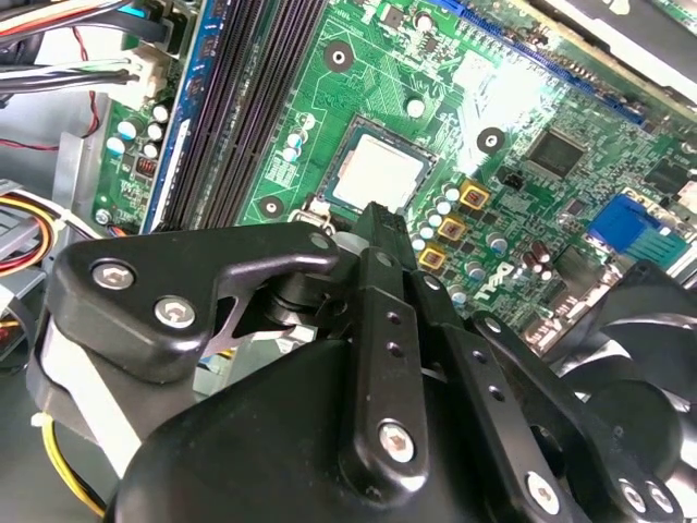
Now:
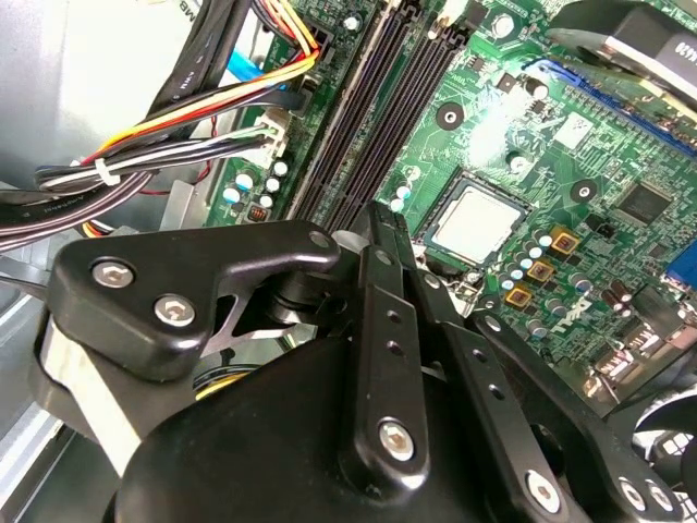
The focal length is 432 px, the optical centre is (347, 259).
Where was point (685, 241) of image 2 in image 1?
[605, 196]
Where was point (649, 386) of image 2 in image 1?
[558, 347]
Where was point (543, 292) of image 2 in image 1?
[462, 255]
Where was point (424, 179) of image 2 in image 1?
[319, 128]
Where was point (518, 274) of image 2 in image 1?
[428, 232]
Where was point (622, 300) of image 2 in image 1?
[541, 261]
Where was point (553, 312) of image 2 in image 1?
[471, 275]
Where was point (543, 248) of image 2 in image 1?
[453, 204]
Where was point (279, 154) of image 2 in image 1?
[149, 95]
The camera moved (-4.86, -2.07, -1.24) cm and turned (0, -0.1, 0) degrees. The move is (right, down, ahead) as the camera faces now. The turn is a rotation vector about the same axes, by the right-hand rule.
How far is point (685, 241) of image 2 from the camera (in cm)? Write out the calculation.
In image 1: (605, 196)
Lens distortion: small
Without the rotation = (605, 196) rotated by (0, 0.1, 0) degrees = (606, 196)
Disparity in x = 606 − 685 = -79 px
Pixels from centre = 606 − 347 = 259 px
Depth = (focal length × move right − pixels from centre × move ahead) ÷ disparity = (432 × (-4.86) − 259 × (-1.24)) ÷ (-79) = (-2099.52 − (-321.16)) ÷ (-79) = -1778.36 ÷ (-79) = 22.5 cm
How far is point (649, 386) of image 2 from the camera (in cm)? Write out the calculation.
In image 1: (558, 347)
Lens distortion: small
Without the rotation = (558, 347) rotated by (0, 0.1, 0) degrees = (559, 347)
Disparity in x = 559 − 649 = -90 px
Pixels from centre = 559 − 347 = 212 px
Depth = (focal length × move right − pixels from centre × move ahead) ÷ disparity = (432 × (-4.86) − 212 × (-1.24)) ÷ (-90) = (-2099.52 − (-262.88)) ÷ (-90) = -1836.64 ÷ (-90) = 20.4 cm
